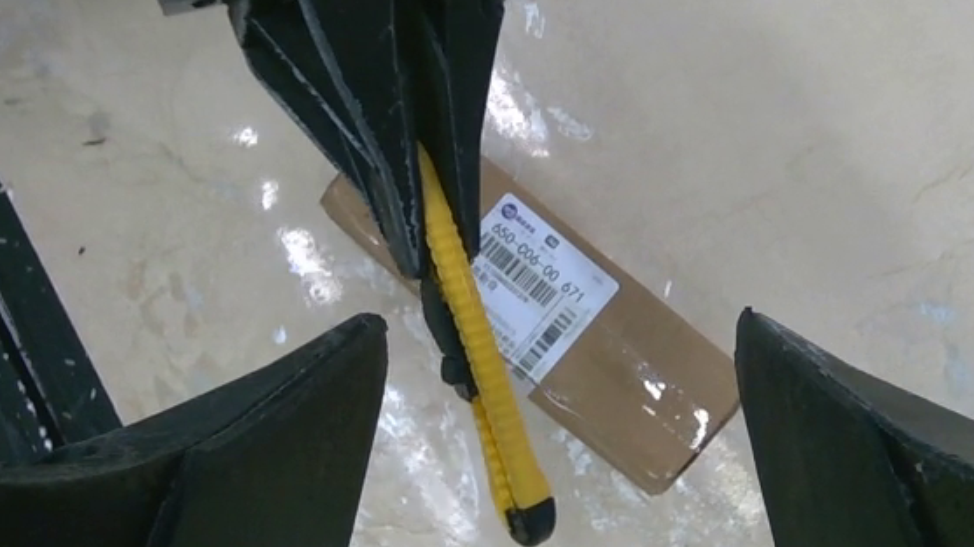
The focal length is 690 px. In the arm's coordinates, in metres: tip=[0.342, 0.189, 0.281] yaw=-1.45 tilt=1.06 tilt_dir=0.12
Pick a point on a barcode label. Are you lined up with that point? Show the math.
Barcode label: at (569, 317)
Going straight down, the gripper lands at: (561, 352)
Offset right in the picture ≈ 0.003 m
Offset up in the picture ≈ 0.018 m
Picture right, in the arm's axes = (cos(yaw), sin(yaw)) = (cos(-1.45), sin(-1.45)) = (0.121, -0.993)
Picture up, in the arm's axes = (-sin(yaw), cos(yaw)) = (0.993, 0.121)
Move = offset right · picture right + offset up · picture up = 0.003 · (0.121, -0.993) + 0.018 · (0.993, 0.121) = (0.018, -0.001) m
Target = tip + move = (0.342, 0.189) + (0.018, -0.001) = (0.360, 0.188) m
Length of the move = √(0.018² + (-0.001)²) = 0.018 m
Lined up (within 0.02 m)? 0.018 < 0.02, so yes
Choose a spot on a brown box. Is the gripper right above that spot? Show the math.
Brown box: at (642, 387)
Going straight down, the gripper lands at: (561, 352)
Offset right in the picture ≈ 0.040 m
Offset up in the picture ≈ -0.017 m
Picture right, in the arm's axes = (cos(yaw), sin(yaw)) = (cos(-1.45), sin(-1.45)) = (0.121, -0.993)
Picture up, in the arm's axes = (-sin(yaw), cos(yaw)) = (0.993, 0.121)
Move = offset right · picture right + offset up · picture up = 0.040 · (0.121, -0.993) + (-0.017) · (0.993, 0.121) = (-0.012, -0.042) m
Target = tip + move = (0.342, 0.189) + (-0.012, -0.042) = (0.330, 0.147) m
Length of the move = √((-0.012)² + (-0.042)²) = 0.044 m
Lined up (within 0.02 m)? 0.044 ≥ 0.02, so no
